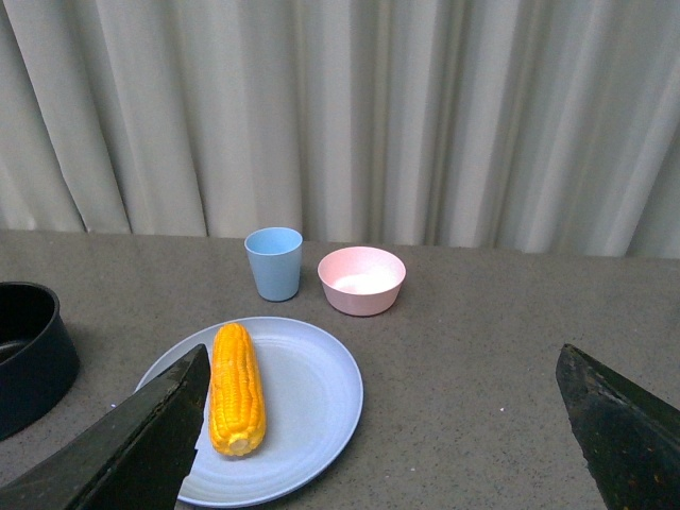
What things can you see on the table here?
There is a toy-like ear of corn on a pale plate, a blue cup, a pink bowl and a black round container.
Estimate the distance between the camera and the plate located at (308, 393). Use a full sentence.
The distance between the camera and the plate located at (308, 393) comes out to 17.3 in.
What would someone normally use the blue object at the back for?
It looks like a cup, which is normally used for drinking.
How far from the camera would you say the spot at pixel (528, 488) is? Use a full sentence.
In this image, the depth of the spot at pixel (528, 488) is roughly 14.1 in.
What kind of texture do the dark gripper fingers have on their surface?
Fine ridges, like a woven pattern
